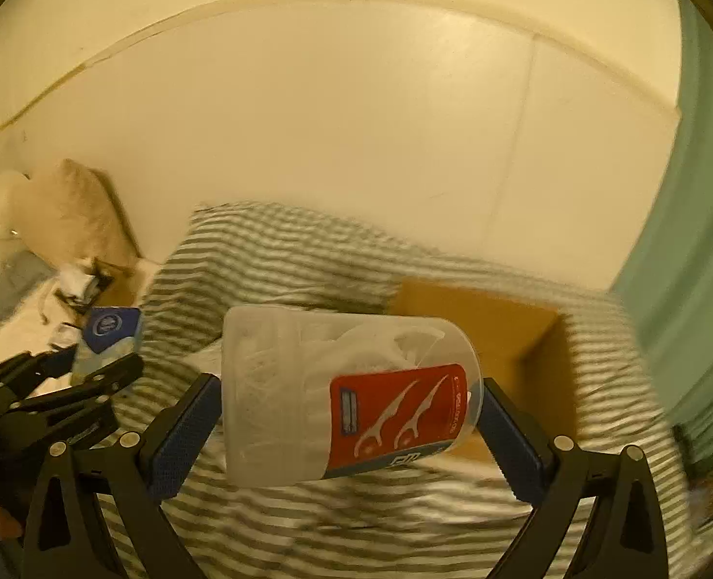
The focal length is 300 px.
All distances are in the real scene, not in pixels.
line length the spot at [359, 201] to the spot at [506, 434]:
0.458 meters
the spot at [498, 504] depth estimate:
0.225 meters
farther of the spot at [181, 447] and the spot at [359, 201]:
The spot at [359, 201]
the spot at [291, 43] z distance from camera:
0.330 meters
